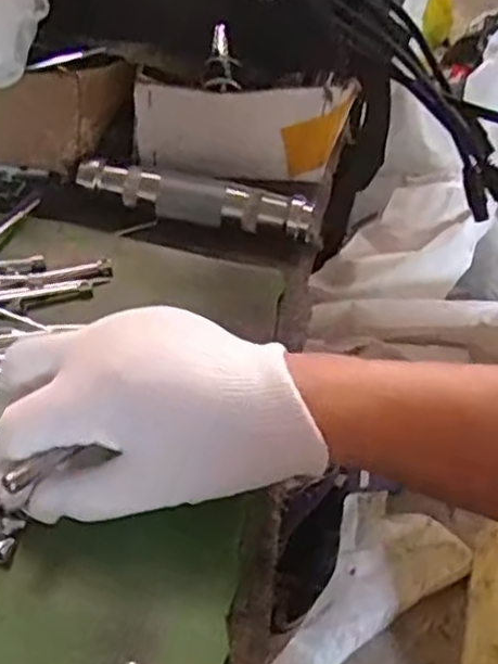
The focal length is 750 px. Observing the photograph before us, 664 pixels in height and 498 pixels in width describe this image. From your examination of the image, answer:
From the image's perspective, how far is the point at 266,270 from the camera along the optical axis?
426 millimetres

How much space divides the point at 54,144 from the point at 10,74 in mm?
53

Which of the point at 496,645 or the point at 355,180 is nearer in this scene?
the point at 355,180

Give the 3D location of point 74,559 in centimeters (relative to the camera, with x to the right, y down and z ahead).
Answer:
(-7.0, 9.1, 29.1)

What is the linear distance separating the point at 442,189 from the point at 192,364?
1.534 feet

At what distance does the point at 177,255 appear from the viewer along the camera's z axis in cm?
42.4

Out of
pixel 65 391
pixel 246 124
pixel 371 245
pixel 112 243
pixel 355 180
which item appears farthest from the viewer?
pixel 371 245

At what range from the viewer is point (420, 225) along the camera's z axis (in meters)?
0.694

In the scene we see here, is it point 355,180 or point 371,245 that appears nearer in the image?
point 355,180

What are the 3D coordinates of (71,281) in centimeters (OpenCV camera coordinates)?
(-9.6, -2.7, 39.8)

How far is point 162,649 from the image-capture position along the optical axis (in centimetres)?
27.6

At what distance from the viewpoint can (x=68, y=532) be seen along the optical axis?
0.981 ft

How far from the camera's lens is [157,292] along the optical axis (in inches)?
16.12

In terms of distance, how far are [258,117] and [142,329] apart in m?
0.211

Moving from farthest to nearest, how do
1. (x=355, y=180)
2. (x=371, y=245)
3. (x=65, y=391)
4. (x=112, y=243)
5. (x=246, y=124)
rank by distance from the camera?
(x=371, y=245) → (x=355, y=180) → (x=246, y=124) → (x=112, y=243) → (x=65, y=391)

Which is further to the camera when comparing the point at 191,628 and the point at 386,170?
the point at 386,170

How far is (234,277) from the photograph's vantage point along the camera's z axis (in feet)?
1.378

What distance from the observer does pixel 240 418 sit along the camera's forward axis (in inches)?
10.98

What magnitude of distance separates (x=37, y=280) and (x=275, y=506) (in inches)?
6.89

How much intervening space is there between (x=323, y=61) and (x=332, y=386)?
23.5 cm

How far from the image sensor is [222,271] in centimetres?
42.1

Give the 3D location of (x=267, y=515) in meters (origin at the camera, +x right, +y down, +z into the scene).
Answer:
(0.008, 0.081, 0.326)

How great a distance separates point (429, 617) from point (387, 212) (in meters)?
0.488
